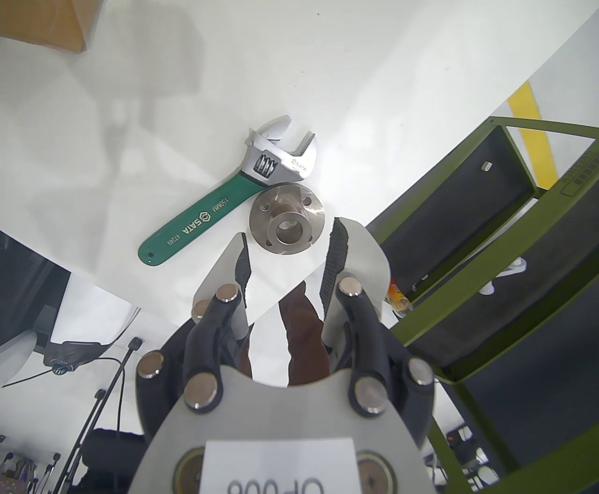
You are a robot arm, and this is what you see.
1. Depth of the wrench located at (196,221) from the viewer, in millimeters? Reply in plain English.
Looking through the camera, the wrench located at (196,221) is about 157 millimeters away.
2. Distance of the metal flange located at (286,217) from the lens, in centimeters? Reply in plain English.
Measured from the camera, the metal flange located at (286,217) is 14.7 centimeters away.
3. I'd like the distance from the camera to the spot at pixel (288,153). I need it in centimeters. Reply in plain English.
The spot at pixel (288,153) sits 14.7 centimeters from the camera.
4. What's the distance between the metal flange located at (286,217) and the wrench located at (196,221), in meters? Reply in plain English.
The 3D distance between the metal flange located at (286,217) and the wrench located at (196,221) comes to 0.064 meters.
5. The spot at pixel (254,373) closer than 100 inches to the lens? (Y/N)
Y
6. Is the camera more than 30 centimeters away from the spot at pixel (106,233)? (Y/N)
N
